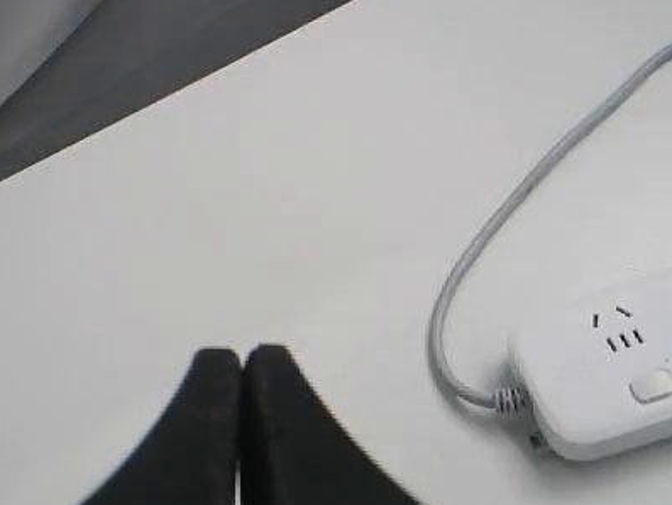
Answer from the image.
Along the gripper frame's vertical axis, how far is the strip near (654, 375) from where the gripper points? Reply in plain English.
The gripper's vertical error to the strip near (654, 375), expressed in its own frame, is 14.0 cm down.
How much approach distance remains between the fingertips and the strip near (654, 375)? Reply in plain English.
Along the tool axis, the strip near (654, 375) sits beyond the tool tip by 25.1 cm.
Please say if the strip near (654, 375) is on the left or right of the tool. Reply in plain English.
Measured against the claw, the strip near (654, 375) lies right.
